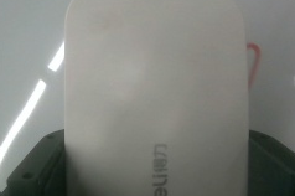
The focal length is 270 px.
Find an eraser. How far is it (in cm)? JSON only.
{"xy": [155, 137], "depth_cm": 8.5}
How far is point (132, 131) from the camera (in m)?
0.085
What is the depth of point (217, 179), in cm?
8.7
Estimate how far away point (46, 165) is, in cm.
7.5
